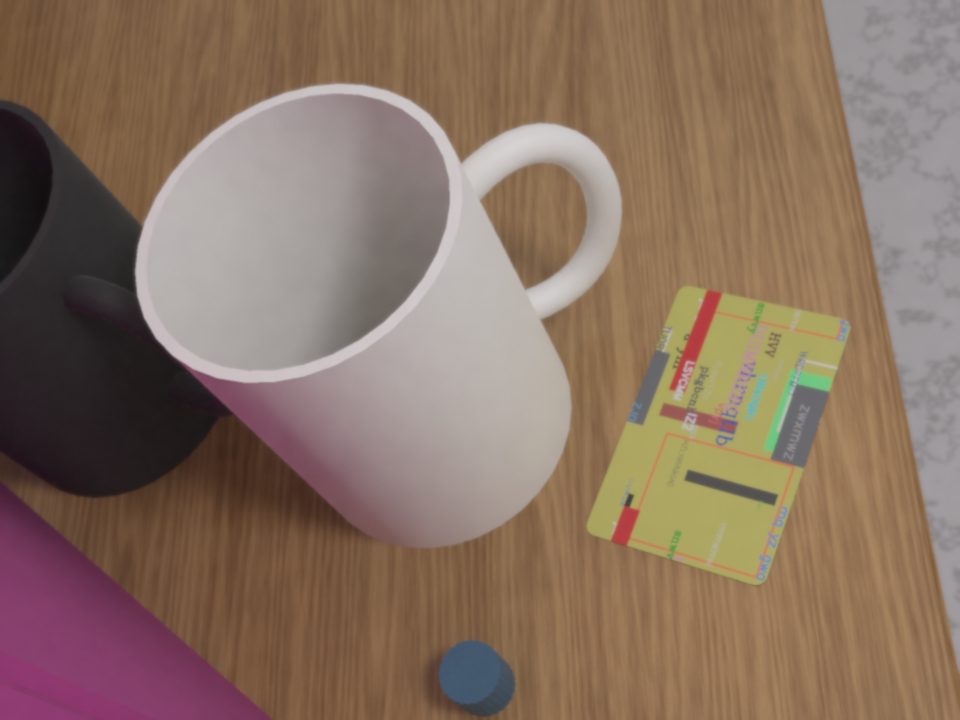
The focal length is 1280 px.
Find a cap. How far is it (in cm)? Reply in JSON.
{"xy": [477, 678], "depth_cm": 34.5}
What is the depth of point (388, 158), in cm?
34.7
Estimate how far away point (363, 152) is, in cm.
34.8
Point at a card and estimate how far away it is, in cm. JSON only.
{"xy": [720, 433], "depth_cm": 37.4}
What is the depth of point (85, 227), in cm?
35.8
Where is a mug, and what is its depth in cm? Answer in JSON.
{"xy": [68, 358], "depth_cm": 36.5}
